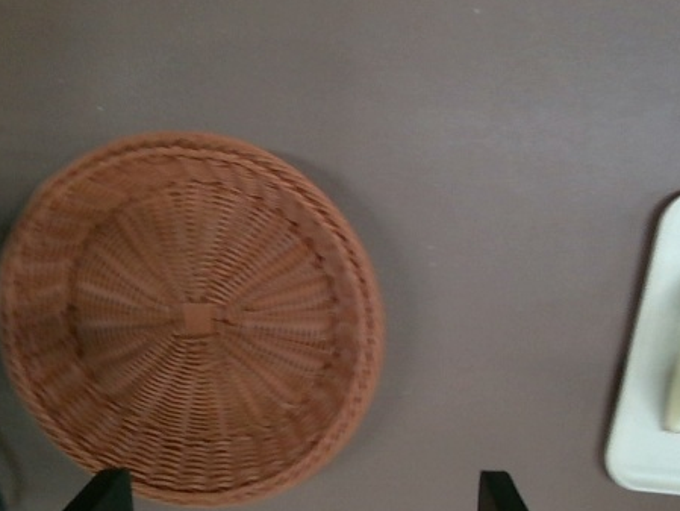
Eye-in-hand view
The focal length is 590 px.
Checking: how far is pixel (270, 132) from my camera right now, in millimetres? Looks like 471 millimetres.
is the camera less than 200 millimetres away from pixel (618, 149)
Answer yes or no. no
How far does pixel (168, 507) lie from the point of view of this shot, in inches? Pixel (168, 507) sits about 20.8 inches away.
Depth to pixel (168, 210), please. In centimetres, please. Approximately 47.0 centimetres.
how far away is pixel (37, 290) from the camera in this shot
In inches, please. Maybe 18.2 inches.
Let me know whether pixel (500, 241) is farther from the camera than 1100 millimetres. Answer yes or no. no
